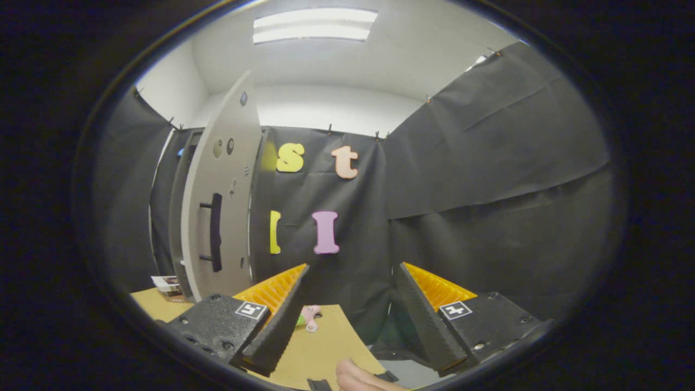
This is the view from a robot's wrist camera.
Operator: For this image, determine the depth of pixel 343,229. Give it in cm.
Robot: 111.8
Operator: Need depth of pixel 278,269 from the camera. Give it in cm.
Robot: 92.8
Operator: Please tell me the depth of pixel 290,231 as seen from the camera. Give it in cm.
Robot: 101.6
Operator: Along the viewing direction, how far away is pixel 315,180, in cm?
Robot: 114.0
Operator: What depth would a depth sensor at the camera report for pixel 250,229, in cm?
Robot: 52.0
